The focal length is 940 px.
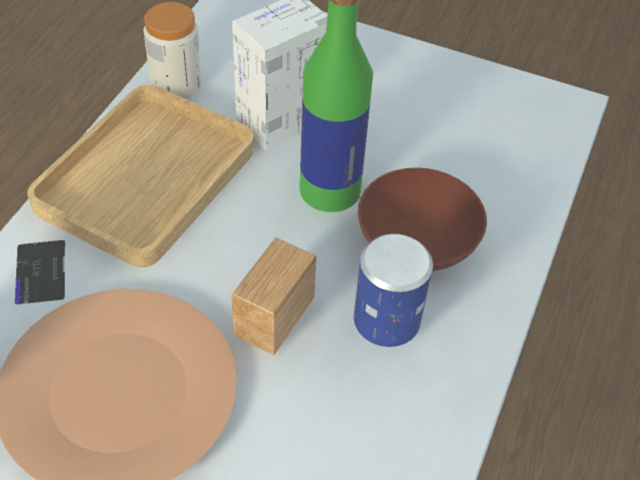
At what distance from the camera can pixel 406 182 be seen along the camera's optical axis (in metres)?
1.125

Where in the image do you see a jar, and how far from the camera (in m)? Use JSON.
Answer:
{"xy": [173, 48], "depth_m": 1.176}

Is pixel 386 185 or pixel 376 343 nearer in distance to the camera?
pixel 376 343

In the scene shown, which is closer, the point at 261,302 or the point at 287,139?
the point at 261,302

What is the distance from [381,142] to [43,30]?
1.390m

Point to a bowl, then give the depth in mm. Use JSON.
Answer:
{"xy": [425, 212], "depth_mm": 1129}

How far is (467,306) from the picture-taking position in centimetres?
105.0

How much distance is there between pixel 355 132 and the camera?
1.038 m

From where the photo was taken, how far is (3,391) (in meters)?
0.943

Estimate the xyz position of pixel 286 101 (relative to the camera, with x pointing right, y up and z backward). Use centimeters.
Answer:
(-4.1, 17.1, -115.3)

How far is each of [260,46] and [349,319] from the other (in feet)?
1.075

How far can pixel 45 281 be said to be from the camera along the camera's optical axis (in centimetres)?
104.9

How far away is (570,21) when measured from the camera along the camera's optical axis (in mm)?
2409

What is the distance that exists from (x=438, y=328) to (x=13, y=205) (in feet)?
3.952

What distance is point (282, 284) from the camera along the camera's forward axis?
0.962 metres

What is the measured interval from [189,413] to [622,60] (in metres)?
1.746

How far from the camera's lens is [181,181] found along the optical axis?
1.150 metres

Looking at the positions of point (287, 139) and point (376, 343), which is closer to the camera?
point (376, 343)

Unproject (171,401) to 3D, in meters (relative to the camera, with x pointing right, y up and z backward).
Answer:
(-0.152, -0.165, -0.955)
